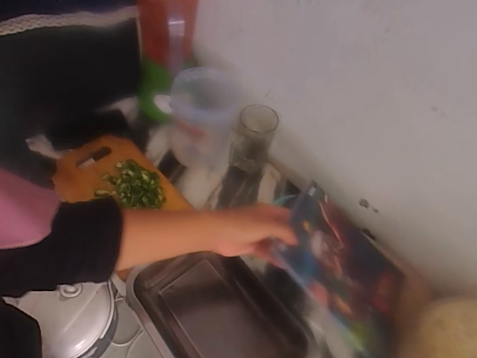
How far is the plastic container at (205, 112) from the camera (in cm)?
67.1
